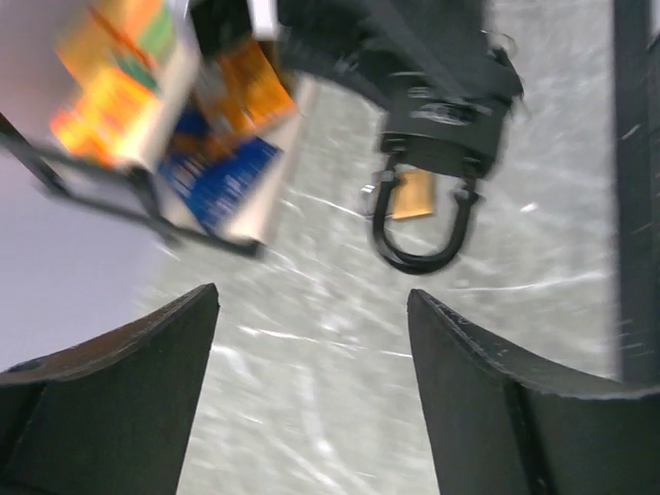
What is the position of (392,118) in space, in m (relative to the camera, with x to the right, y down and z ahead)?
(0.027, -0.056, 0.172)

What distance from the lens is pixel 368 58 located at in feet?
0.687

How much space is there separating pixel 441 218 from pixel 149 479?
1.398 ft

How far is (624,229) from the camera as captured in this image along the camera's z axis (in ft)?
1.219

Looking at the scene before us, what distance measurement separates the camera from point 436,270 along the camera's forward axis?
6.30 inches

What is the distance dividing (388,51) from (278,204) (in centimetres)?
43.4

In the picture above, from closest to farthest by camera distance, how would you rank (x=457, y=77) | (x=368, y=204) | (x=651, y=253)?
(x=457, y=77) → (x=651, y=253) → (x=368, y=204)

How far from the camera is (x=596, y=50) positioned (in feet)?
1.483

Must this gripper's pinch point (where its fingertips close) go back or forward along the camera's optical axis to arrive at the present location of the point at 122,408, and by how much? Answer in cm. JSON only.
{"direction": "back", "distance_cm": 6.7}

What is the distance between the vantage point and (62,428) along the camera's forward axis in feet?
0.211

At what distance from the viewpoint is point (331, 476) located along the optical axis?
42.3 centimetres

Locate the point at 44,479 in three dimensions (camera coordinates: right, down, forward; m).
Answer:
(-0.046, 0.037, 0.065)

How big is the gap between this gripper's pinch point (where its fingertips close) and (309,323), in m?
0.372

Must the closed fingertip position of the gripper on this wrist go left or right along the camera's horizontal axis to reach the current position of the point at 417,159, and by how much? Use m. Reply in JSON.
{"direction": "right", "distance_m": 0.045}

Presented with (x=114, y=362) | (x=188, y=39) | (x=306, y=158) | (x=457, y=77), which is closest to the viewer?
(x=114, y=362)

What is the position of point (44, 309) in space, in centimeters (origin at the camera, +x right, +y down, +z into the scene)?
(-43.9, 9.2, 61.7)

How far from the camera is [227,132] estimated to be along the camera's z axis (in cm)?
65.9

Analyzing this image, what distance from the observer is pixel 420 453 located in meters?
0.387

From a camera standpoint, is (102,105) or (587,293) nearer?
(587,293)

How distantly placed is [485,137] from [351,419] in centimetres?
35.9

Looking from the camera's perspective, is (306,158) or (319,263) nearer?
(319,263)

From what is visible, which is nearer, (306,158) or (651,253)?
(651,253)

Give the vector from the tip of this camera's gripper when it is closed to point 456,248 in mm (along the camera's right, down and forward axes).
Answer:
(56, -18, 10)

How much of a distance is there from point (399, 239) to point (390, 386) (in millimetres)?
171

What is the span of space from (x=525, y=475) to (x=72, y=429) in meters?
0.076

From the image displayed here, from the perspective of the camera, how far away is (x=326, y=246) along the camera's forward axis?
54.7cm

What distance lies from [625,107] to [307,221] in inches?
15.45
